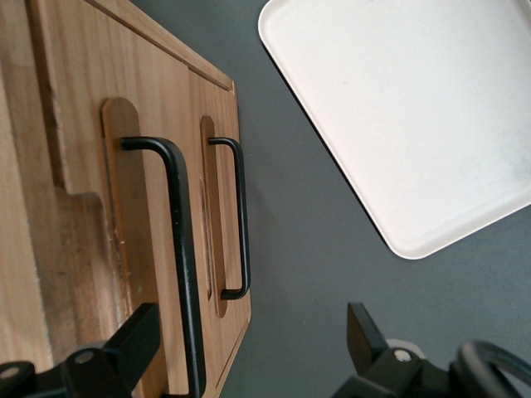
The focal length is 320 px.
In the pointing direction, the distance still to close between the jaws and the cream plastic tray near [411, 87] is 25.9 cm.
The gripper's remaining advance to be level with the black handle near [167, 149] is 2.3 cm.
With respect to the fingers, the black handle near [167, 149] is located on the left.
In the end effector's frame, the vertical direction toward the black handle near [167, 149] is up.
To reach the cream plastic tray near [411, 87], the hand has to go right.
